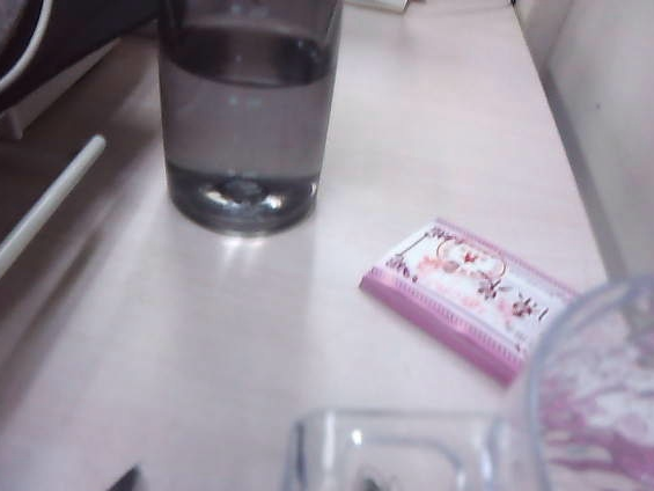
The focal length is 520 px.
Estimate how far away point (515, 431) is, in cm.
17.5
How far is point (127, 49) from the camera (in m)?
0.346
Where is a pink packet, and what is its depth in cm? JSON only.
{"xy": [464, 290], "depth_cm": 21.0}
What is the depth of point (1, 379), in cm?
16.8
